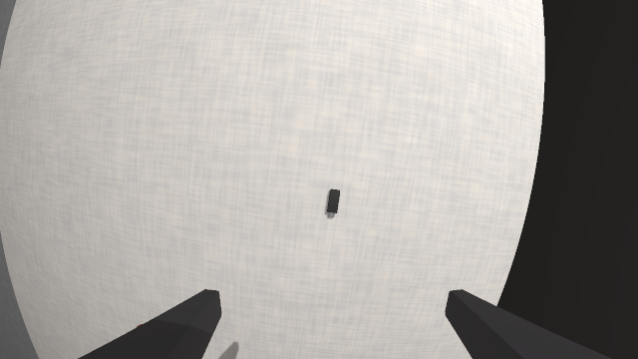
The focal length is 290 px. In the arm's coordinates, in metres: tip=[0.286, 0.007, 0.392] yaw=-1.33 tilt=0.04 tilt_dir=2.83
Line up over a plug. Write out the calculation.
Plug: at (333, 202)
Where the gripper would land: (326, 185)
Gap right in the picture ≈ 0.010 m
Gap up in the picture ≈ -0.023 m
Picture right, in the arm's axes = (cos(yaw), sin(yaw)) = (cos(-1.33), sin(-1.33)) = (0.238, -0.971)
Picture up, in the arm's axes = (-sin(yaw), cos(yaw)) = (0.971, 0.238)
Move = gap right × picture right + gap up × picture up = 0.010 × (0.238, -0.971) + (-0.023) × (0.971, 0.238) = (-0.020, -0.015) m
New position = tip + move = (0.286, 0.007) + (-0.020, -0.015) = (0.266, -0.008) m
Length of the move = √((-0.020)² + (-0.015)²) = 0.025 m
Lined up to begin with (within 0.02 m)? 0.025 ≥ 0.02, so no
